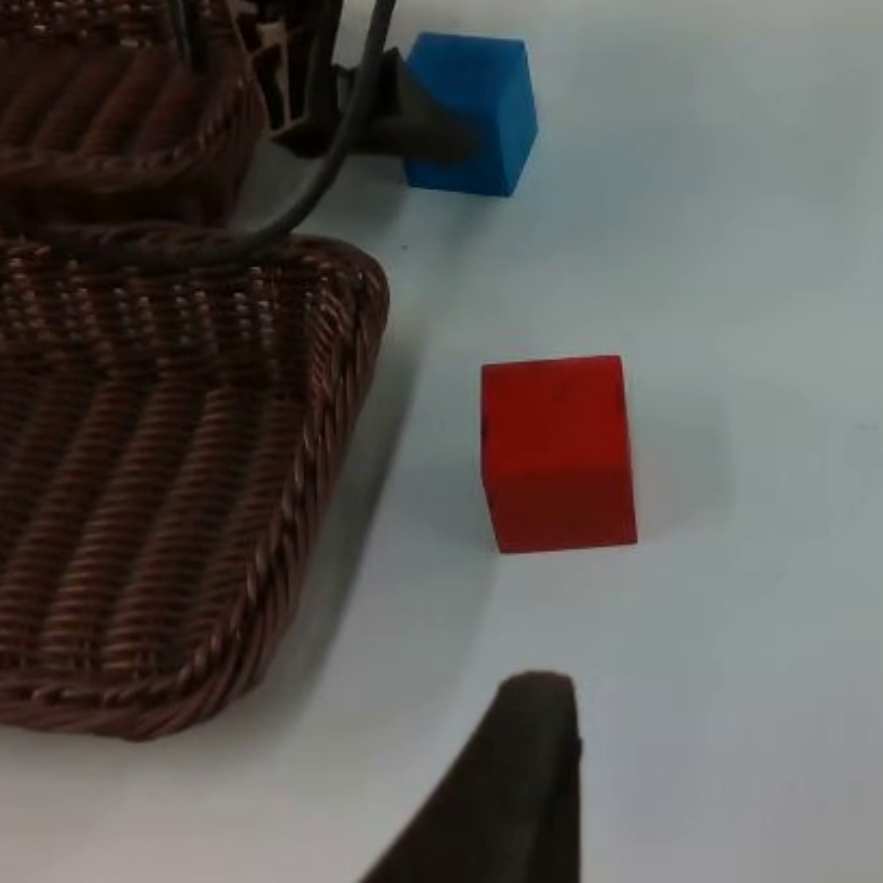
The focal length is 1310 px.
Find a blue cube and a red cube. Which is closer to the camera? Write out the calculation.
Blue cube: pixel (477, 108), depth ≈ 55.4 cm
Red cube: pixel (556, 451), depth ≈ 43.3 cm
Comparison: 43.3 < 55.4
Answer: red cube
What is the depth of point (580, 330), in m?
0.535
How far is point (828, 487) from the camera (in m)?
0.478
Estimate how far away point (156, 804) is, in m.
0.414
